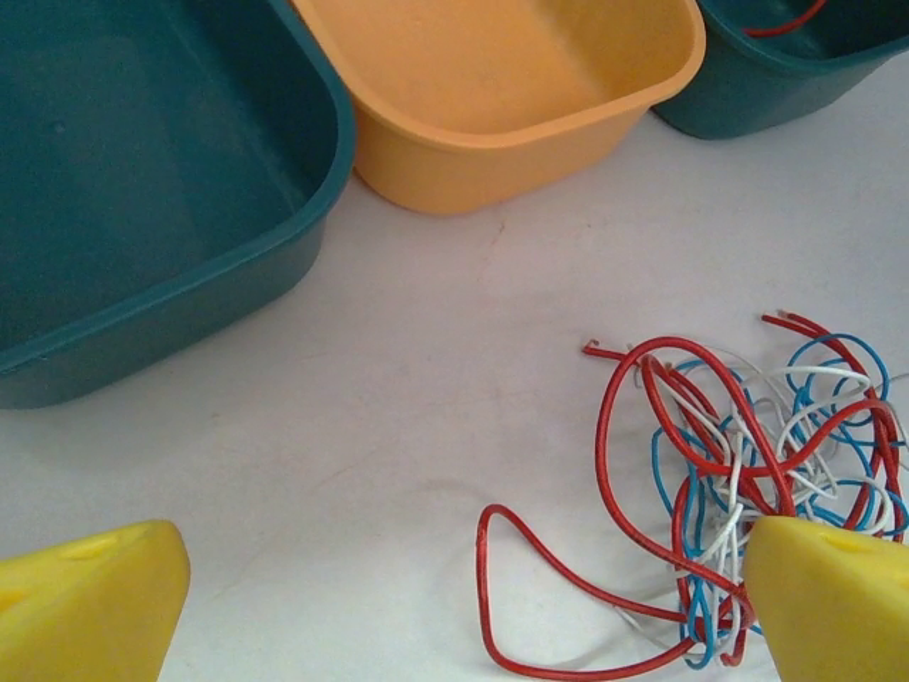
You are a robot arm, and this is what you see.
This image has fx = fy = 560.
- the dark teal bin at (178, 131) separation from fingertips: 0.220 m
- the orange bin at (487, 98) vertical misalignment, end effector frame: 0.060 m up
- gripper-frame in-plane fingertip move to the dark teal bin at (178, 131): 0.119 m to the left, 0.050 m up
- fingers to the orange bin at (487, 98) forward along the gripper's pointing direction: 0.231 m
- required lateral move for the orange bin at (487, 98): right
